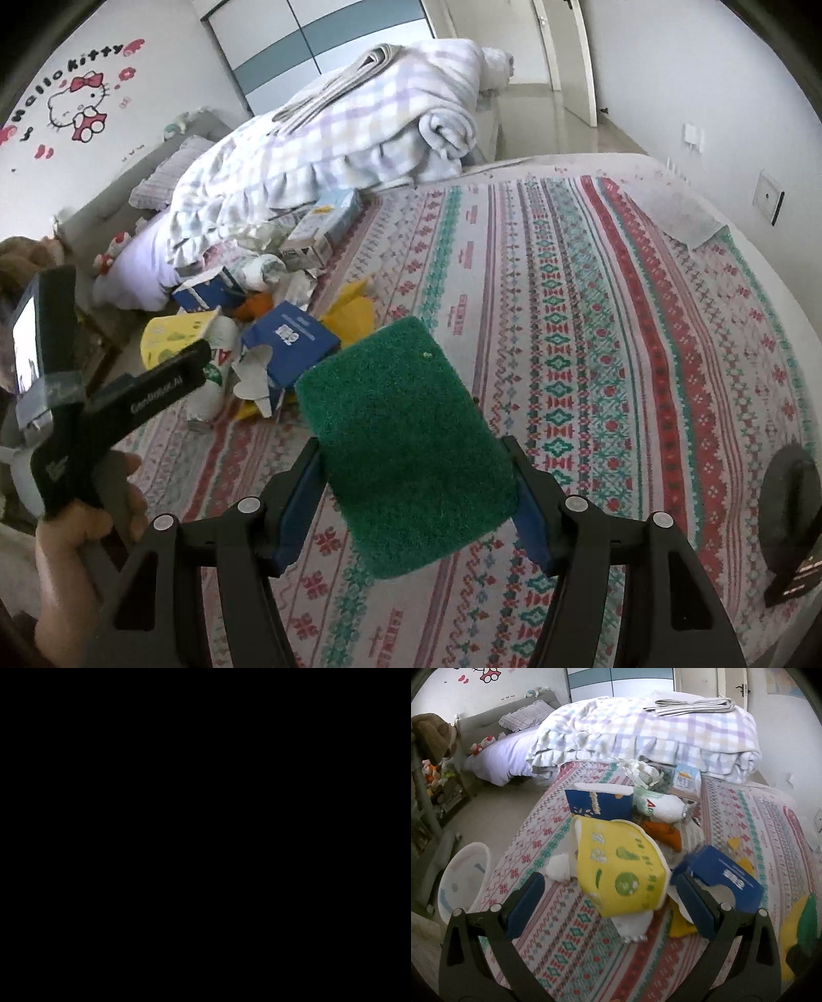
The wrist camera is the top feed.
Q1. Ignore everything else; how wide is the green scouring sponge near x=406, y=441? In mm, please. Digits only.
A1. 55

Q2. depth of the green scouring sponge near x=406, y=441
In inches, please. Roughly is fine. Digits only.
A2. 4

